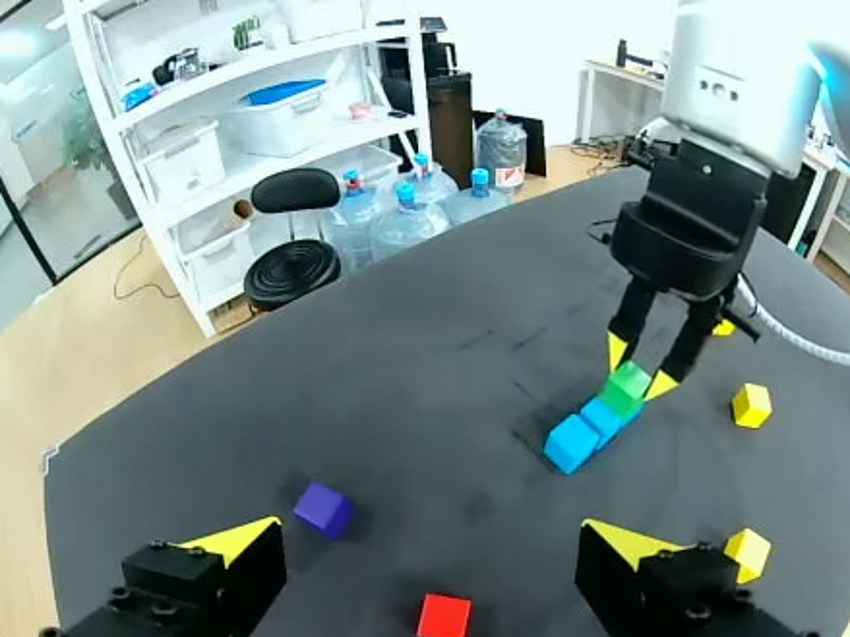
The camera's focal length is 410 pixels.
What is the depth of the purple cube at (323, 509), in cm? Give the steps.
True size: about 4.0 cm
Opposite edges: (299, 497), (348, 522)
Size in the image = sqrt((348 - 299)^2 + (522 - 497)^2) = 55 px
Distance from the camera = focal length * true size / size in the image = 410 * 4.0 / 55 = 29.8 cm
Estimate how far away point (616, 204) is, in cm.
57.7
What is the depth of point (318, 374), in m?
0.394
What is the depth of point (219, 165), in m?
1.126
